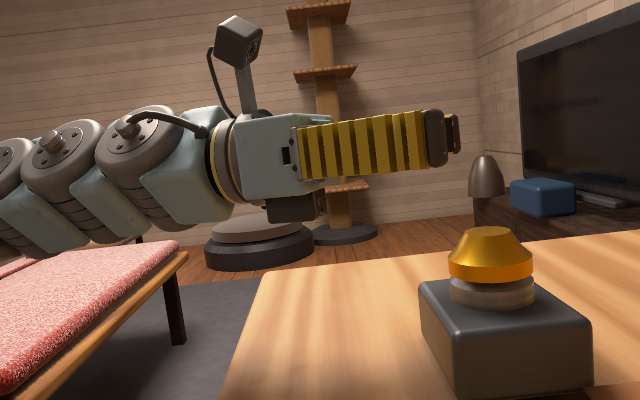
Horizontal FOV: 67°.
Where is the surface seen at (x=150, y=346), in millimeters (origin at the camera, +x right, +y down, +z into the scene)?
(-763, 660, 2162)

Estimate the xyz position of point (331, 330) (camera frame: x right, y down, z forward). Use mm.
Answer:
(10, 109, 400)

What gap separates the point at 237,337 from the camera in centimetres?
215.0

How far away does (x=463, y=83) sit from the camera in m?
4.213

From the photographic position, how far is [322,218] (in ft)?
14.330

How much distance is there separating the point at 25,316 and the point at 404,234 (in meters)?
2.954

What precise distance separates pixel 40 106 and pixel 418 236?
11.262 ft

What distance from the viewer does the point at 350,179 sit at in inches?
164.67

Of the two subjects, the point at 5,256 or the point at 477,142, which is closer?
the point at 5,256

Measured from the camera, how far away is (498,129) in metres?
3.883

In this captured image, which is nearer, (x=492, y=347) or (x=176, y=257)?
(x=492, y=347)

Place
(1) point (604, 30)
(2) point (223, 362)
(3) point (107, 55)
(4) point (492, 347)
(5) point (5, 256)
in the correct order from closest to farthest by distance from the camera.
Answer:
1. (4) point (492, 347)
2. (5) point (5, 256)
3. (1) point (604, 30)
4. (2) point (223, 362)
5. (3) point (107, 55)

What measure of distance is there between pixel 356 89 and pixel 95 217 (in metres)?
3.986

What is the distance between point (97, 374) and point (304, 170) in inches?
79.05

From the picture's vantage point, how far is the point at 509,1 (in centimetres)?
340.6

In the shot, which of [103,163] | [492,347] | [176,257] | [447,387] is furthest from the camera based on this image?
[176,257]

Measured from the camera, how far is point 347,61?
13.707 ft

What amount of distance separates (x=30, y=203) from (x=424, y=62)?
13.666 ft

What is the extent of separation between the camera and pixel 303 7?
3.445m

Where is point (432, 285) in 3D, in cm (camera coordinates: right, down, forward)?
(8.2, 6.2, 34.9)

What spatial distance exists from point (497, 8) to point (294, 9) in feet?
5.044

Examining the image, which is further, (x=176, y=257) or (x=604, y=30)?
(x=176, y=257)

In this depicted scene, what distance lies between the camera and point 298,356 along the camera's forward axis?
360 millimetres
